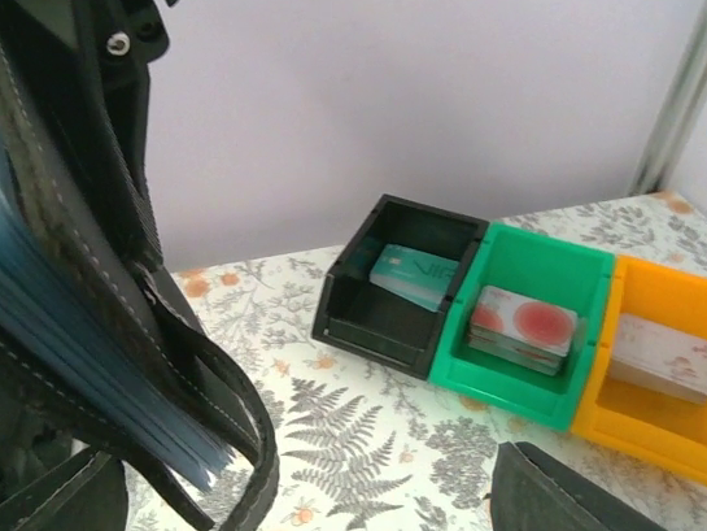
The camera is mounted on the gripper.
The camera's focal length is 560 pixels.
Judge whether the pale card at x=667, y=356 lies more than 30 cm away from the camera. Yes.
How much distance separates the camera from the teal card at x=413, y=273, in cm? Approximately 62.7 cm.
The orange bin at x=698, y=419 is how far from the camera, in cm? Approximately 50.9 cm.
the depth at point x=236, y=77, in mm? Approximately 564 mm.
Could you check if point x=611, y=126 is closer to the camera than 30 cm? No.
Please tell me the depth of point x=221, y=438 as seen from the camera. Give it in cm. Approximately 10.5 cm.
